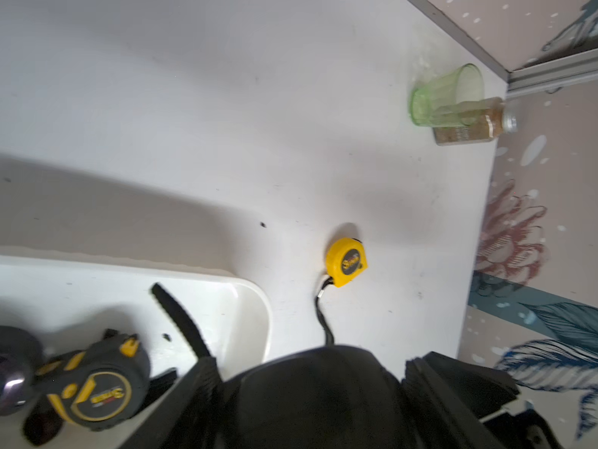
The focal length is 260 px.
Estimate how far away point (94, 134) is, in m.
0.210
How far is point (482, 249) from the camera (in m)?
0.652
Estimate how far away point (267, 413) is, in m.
0.078
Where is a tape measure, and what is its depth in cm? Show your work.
Position in the image: (93, 382)
Endpoints: (83, 350), (113, 425)
Span in pixels = sqrt((113 - 83)^2 + (425 - 350)^2) = 81 px
Real span: about 6.2 cm
Distance from the camera = focal length * real span / span in pixels = 260 * 6.2 / 81 = 19.9 cm
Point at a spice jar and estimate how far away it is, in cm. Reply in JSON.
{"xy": [488, 118], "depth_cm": 36.6}
